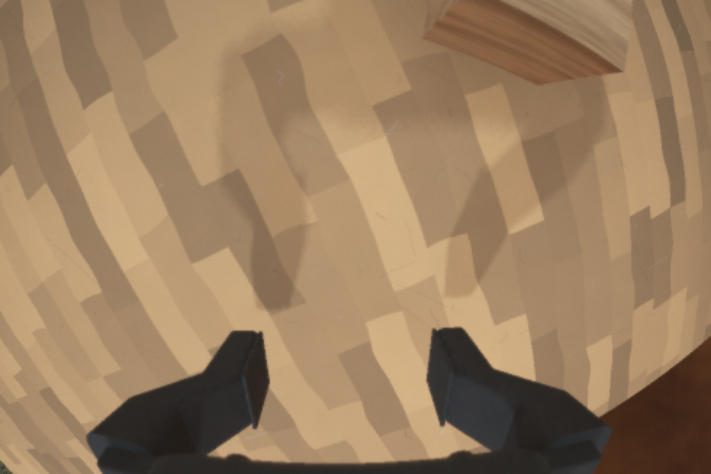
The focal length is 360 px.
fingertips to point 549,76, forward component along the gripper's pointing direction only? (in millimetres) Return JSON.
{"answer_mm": 6}

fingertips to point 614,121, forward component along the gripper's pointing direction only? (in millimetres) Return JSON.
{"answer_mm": 21}

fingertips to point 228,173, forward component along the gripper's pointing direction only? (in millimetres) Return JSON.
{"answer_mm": 16}

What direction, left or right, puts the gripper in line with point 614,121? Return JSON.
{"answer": "right"}

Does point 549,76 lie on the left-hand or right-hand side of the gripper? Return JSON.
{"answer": "right"}

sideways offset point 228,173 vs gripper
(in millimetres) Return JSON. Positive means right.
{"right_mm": -36}

